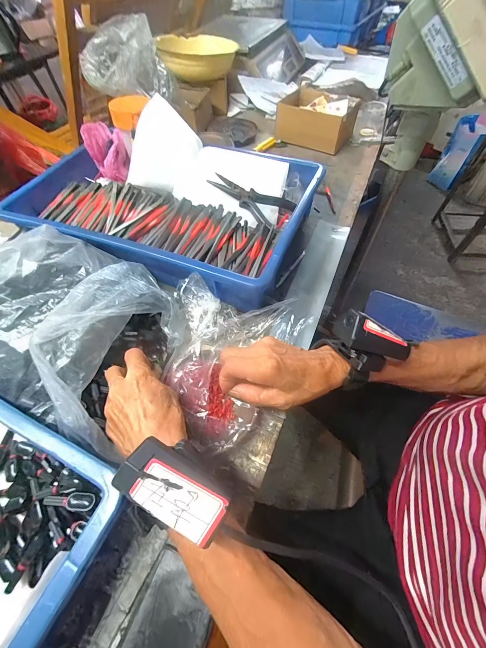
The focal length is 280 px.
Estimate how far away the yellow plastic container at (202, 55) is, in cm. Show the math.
Edges: (156, 50), (237, 51)
Actual size ≈ 19.3 cm
Size in the image = √((237 - 156)² + (51 - 50)²) = 81 px
Distance from the camera = focal length · actual size / size in the image = 280 · 19.3 / 81 = 66.7 cm
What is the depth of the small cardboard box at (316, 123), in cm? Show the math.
Edges: (276, 108), (353, 129)
Actual size ≈ 17.4 cm
Size in the image = √((353 - 276)² + (129 - 108)²) = 80 px
Distance from the camera = focal length · actual size / size in the image = 280 · 17.4 / 80 = 60.9 cm
